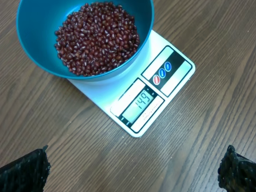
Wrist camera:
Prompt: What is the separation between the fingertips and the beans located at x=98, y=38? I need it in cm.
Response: 21.1 cm

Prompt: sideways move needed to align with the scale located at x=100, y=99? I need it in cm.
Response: 5.6 cm to the left

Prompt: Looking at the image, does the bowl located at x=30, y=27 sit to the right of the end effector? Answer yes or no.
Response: no

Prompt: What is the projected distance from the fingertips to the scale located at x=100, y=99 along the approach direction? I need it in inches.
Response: 7.0 in

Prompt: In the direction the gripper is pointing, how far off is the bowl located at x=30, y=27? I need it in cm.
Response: 18.0 cm

